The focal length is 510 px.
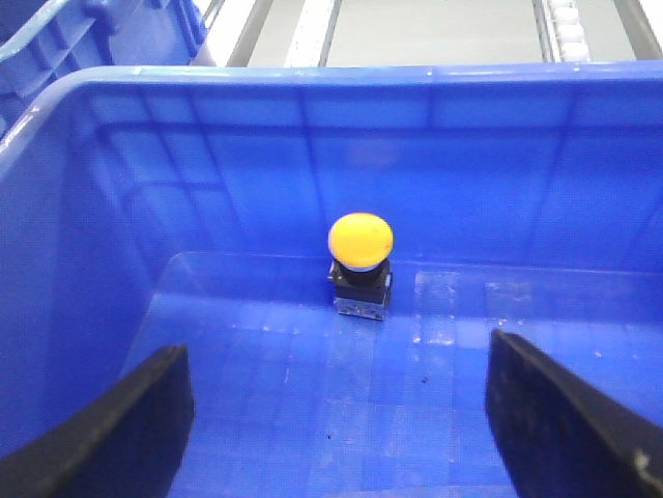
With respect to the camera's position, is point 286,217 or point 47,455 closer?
point 47,455

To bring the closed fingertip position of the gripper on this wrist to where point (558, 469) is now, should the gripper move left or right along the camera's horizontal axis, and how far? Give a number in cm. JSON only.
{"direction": "right", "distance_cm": 3.5}

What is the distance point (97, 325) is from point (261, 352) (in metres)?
0.106

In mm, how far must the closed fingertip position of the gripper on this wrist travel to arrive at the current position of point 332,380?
225

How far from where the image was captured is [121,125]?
310 mm

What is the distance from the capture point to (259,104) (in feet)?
0.927

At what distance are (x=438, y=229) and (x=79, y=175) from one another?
0.226 metres

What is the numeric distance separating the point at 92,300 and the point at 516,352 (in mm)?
285

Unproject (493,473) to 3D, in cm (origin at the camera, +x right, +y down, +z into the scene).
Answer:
(9.3, 13.3, 29.1)

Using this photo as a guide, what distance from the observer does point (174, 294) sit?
38.5 centimetres

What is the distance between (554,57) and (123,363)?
0.503m

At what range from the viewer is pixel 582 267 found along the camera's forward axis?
356 millimetres

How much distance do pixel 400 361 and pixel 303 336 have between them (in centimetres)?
6.9

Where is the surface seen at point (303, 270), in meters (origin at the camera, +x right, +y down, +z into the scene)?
(-0.019, 0.025, 0.386)

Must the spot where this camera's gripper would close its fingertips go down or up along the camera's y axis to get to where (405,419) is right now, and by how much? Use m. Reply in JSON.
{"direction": "down", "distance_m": 0.080}

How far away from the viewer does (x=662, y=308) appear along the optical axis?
33.7cm

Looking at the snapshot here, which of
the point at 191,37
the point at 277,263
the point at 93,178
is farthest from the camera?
the point at 191,37

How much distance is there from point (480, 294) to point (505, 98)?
5.88 inches

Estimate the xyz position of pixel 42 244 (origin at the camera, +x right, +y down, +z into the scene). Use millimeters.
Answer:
(-152, 4, 274)

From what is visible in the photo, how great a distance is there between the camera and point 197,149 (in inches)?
12.48

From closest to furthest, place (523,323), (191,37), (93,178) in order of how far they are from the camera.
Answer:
(93,178) < (523,323) < (191,37)

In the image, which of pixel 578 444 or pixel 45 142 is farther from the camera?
pixel 45 142

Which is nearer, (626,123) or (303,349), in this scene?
(626,123)

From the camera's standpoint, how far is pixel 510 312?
0.347 metres

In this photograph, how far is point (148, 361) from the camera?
101 mm

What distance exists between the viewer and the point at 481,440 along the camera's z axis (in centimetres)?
30.1

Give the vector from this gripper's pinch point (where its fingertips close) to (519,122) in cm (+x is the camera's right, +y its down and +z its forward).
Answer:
(9.7, -9.2, 15.2)
